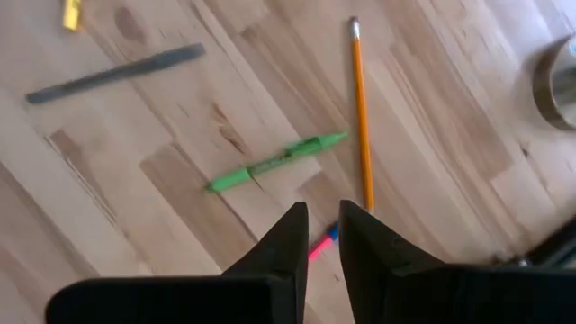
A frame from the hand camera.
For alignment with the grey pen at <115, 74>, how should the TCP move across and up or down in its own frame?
6.5 inches to the left, 1.5 inches up
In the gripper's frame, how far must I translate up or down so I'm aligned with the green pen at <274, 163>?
1.6 inches down
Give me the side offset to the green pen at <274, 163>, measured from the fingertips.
1.1 inches to the left
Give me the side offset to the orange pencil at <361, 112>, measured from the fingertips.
2.1 inches to the right
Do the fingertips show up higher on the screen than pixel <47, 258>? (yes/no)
Yes
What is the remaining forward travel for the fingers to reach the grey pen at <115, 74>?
6.5 inches
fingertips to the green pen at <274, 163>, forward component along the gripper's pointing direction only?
6.1 inches
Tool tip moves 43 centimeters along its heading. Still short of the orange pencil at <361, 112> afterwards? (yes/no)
No
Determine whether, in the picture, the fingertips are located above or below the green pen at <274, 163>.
Below
